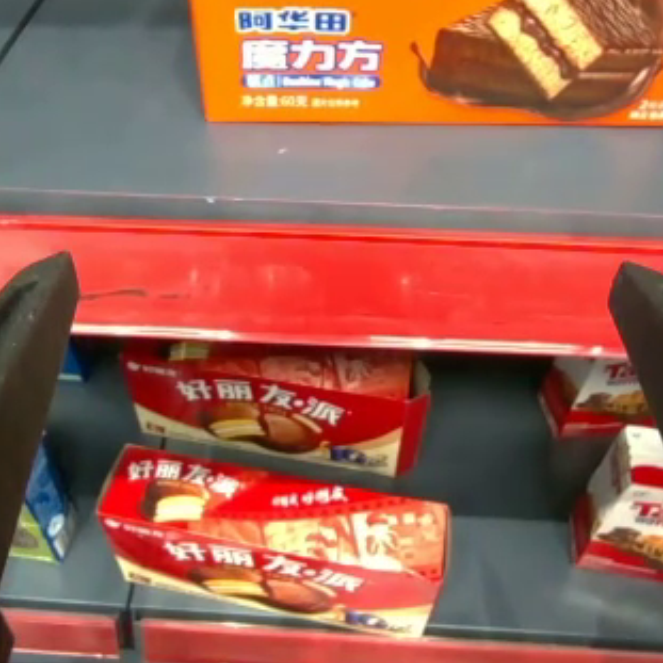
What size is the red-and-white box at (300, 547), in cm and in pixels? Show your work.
Physical span ≈ 24.3 cm
Edge pixels: (98, 508), (441, 575)
Span in pixels = √((441 - 98)² + (575 - 508)²) = 349 px
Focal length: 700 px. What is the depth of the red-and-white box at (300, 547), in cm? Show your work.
Depth = focal length · physical span / span in pixels = 700 · 24.3 / 349 = 48.7 cm
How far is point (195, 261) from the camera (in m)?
0.238
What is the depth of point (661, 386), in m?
0.107
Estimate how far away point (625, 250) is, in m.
0.230
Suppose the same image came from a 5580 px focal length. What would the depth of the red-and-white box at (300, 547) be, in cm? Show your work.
Depth = focal length · physical span / span in pixels = 5580 · 24.3 / 349 = 388.5 cm
